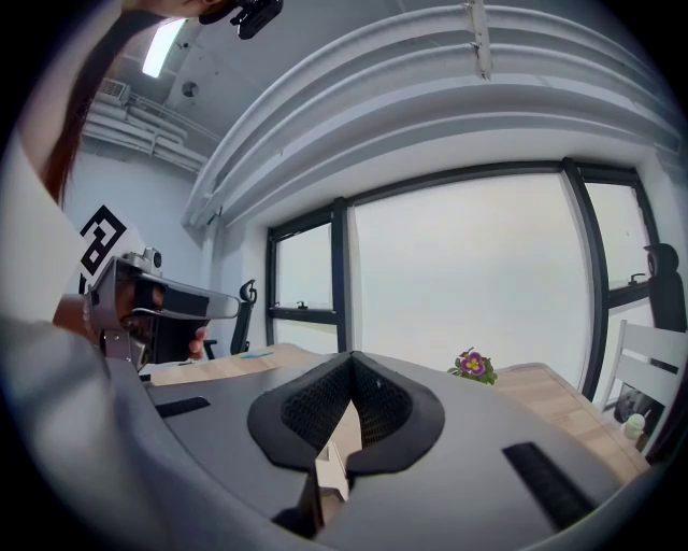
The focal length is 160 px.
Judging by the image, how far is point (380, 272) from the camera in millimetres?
1074

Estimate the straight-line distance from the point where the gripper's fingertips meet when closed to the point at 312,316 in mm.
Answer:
1225

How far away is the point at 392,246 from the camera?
103.8 cm

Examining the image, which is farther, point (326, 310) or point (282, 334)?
point (282, 334)

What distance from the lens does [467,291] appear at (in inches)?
31.10

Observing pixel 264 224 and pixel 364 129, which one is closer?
pixel 364 129

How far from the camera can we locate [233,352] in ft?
3.015

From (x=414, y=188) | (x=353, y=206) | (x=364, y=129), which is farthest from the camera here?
(x=353, y=206)

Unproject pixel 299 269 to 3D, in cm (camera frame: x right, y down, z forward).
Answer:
(-45.6, -3.8, 140.0)

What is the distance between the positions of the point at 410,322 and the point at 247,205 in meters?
1.833

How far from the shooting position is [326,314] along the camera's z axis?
1183 mm

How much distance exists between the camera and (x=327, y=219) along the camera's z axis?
1.246 m

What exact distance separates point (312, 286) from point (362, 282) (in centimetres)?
44.3

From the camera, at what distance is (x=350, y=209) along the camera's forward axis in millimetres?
1197

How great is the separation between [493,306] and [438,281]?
1.143 feet

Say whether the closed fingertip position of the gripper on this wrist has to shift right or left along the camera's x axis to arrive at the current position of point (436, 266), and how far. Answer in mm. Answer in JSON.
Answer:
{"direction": "right", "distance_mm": 514}

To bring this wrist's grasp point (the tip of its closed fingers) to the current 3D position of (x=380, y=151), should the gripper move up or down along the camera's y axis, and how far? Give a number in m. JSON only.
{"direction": "up", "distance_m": 0.718}

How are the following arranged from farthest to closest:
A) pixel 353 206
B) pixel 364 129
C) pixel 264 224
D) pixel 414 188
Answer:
pixel 264 224 → pixel 353 206 → pixel 414 188 → pixel 364 129

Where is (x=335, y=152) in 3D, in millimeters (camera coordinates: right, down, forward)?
(-97, -794, 911)

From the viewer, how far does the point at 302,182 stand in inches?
40.80

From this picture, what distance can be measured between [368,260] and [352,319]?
425 mm

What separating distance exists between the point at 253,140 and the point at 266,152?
134mm

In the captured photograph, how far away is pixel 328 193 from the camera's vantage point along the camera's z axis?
1097 mm

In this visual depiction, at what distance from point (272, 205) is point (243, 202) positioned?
573 mm

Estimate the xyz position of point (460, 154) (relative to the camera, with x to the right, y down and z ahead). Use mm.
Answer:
(601, -654, 665)

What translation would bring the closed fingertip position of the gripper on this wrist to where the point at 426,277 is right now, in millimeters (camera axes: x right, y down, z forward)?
(458, -33, 810)

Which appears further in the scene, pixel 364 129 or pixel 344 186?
pixel 344 186
